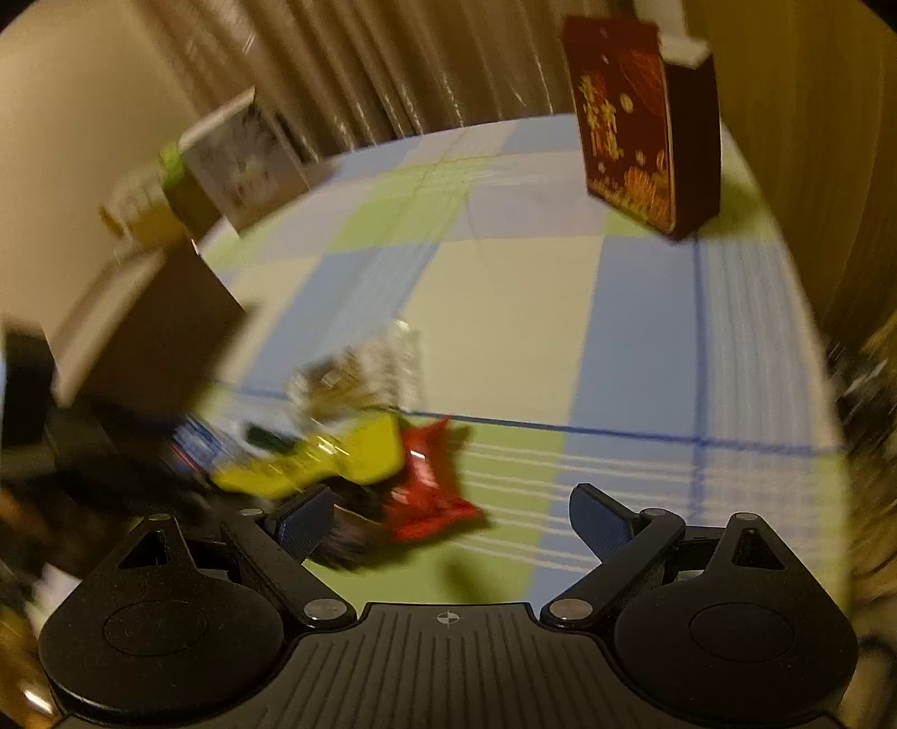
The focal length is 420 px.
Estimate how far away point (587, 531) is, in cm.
11.2
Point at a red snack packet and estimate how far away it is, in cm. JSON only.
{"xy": [425, 502], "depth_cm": 20.7}
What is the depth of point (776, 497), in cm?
15.9
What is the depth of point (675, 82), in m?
0.174
